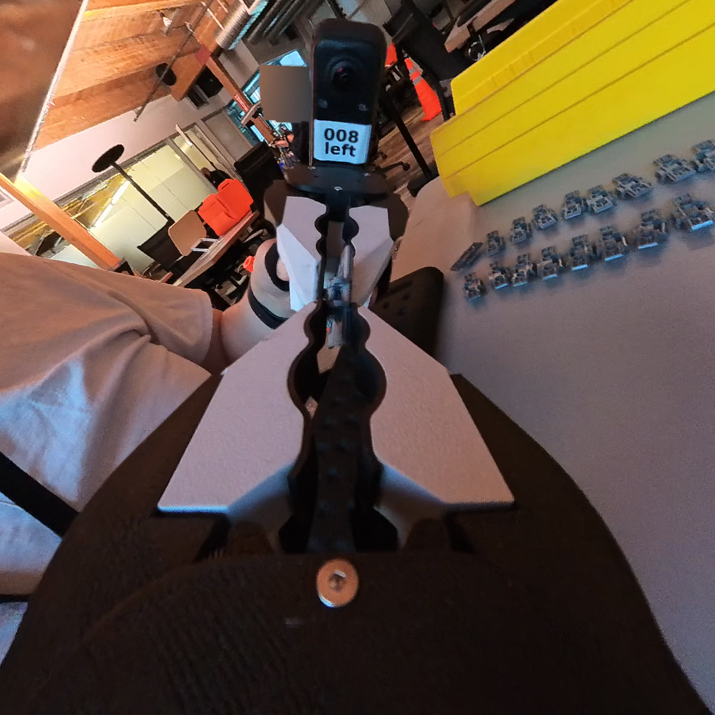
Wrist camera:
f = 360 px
Query: Camera-to-pixel <83, 464> range?
Result: 0.244 metres
Query: Tell me how far into the scene pixel <489, 3> sits, measured from the camera.
Result: 1.162 metres
Query: Depth to pixel <210, 206>, please.
Result: 2.829 metres
Query: Compute the depth of pixel <32, 15> in camera coordinates.
Result: 2.520 metres
Query: camera to pixel <76, 49> distance pls
Result: 3.796 metres
Query: which one closer to camera, pixel <267, 398> or pixel <574, 605>?
Result: pixel <574, 605>
Query: I need the actual distance from pixel <83, 464> to pixel <489, 3>, not the on-screen one.
Result: 1.704 metres
Query: Estimate how far pixel <32, 15> lies from pixel <267, 398> in the physical scene.
Result: 4.448 metres
